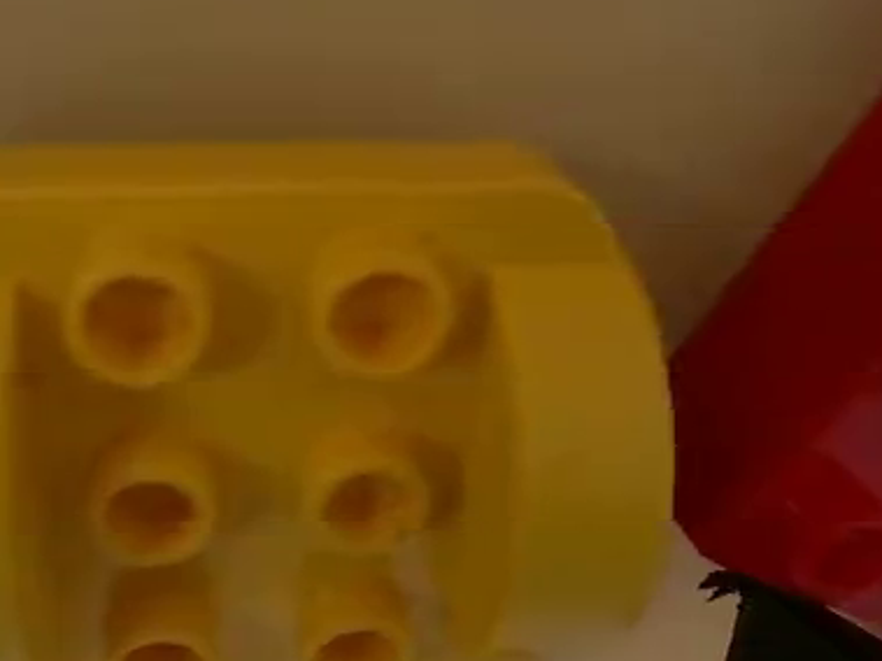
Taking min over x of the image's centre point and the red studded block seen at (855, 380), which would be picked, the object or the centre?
the centre
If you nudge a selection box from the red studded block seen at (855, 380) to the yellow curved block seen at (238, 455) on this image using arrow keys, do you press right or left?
left
